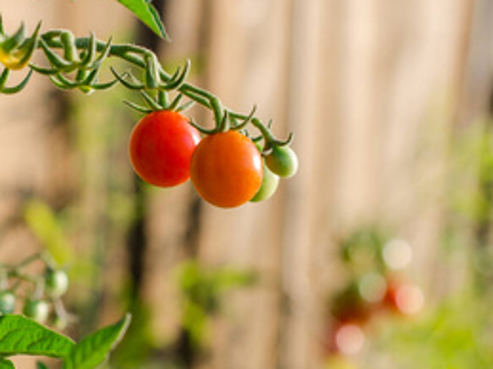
Determine whether the orange cherry tomato located at <227, 170> is located at a distance greater than 26cm from the camera.
a. Yes b. No
a
Is the tomato cluster located at <206, 160> more distant from the camera than 30cm?
a. Yes b. No
a
Camera distance of the cherry tomato located at <162, 147>?
a. 91cm b. 48cm c. 174cm
b
How far is it from the orange cherry tomato located at <227, 170> over to the tomato cluster located at <206, 160>? I need it in cm. Round it.
1cm.
